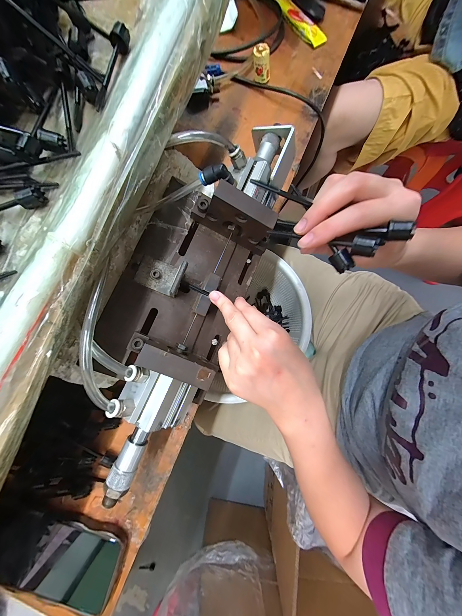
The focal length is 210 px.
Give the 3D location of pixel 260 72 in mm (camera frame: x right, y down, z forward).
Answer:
(49, -391, 356)

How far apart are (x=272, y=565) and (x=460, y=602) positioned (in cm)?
72.2

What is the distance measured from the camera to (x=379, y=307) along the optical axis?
40.8 cm

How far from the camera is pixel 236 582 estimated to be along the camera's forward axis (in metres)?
0.55

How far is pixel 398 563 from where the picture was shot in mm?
179

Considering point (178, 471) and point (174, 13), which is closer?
point (174, 13)

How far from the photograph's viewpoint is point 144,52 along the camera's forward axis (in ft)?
0.61

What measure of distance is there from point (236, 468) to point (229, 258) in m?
1.03

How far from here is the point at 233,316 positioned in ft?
0.67

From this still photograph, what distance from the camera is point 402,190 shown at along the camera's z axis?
0.535ft

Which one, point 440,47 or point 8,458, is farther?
point 440,47

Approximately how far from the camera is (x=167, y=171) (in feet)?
0.93

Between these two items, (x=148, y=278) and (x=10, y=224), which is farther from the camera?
(x=148, y=278)

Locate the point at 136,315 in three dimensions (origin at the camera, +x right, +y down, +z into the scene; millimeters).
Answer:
(-113, 9, 255)

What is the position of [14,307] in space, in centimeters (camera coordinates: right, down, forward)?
(-14.6, 0.0, 14.4)

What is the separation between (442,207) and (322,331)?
0.76 metres

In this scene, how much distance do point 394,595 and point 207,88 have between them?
63.3cm

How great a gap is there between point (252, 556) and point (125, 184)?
90.9 centimetres

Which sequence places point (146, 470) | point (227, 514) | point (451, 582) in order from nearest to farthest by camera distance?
point (451, 582)
point (146, 470)
point (227, 514)

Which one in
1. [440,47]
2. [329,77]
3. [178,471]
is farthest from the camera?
[178,471]

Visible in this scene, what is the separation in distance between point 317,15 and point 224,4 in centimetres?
31.8

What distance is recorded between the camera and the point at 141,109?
0.18 meters

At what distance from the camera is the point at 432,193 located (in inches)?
42.33
